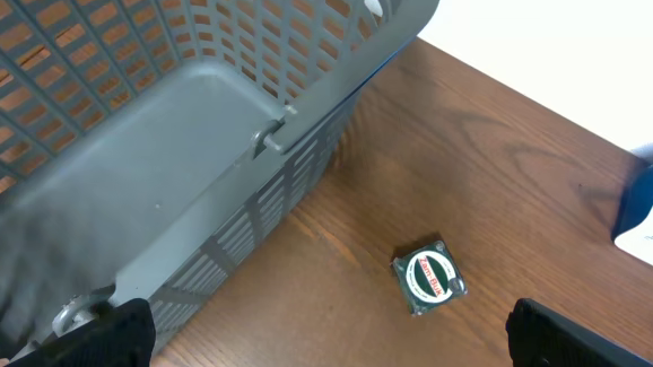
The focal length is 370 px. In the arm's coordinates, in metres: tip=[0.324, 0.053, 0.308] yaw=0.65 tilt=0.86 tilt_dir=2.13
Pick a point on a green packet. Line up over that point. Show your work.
Green packet: pixel (432, 282)
Going straight down, the gripper lands at: (292, 340)
Error right in the picture ≈ 0.147 m
Error up in the picture ≈ 0.060 m
Picture right, in the arm's axes = (cos(yaw), sin(yaw)) = (cos(0.65), sin(0.65)) = (0.796, 0.605)
Picture up, in the arm's axes = (-sin(yaw), cos(yaw)) = (-0.605, 0.796)
Move = error right × picture right + error up × picture up = 0.147 × (0.796, 0.605) + 0.060 × (-0.605, 0.796) = (0.081, 0.137) m
Goal = tip + move = (0.324, 0.053) + (0.081, 0.137) = (0.405, 0.190) m
Length of the move = √(0.081² + 0.137²) = 0.159 m
Already lined up (within 0.02 m)? 0.159 ≥ 0.02, so no
